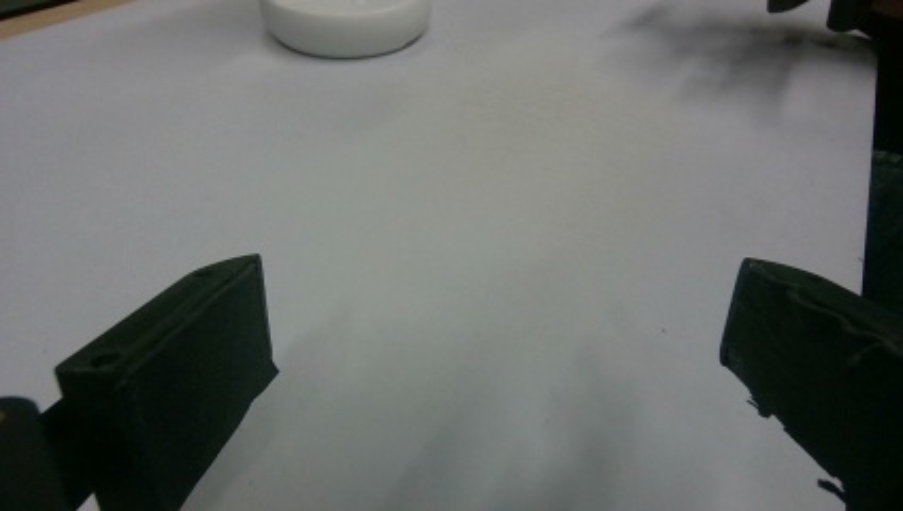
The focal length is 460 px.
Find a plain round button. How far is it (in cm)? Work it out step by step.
Location: (339, 28)
Opposite edges: (269, 28), (424, 28)
Apparent size = 424 - 269 = 155 px
True size ≈ 10.4 cm
Depth = focal length · true size / apparent size = 460 · 10.4 / 155 = 30.9 cm
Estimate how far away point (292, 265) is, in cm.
18.3
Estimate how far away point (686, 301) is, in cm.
17.7
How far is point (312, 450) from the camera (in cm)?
13.4
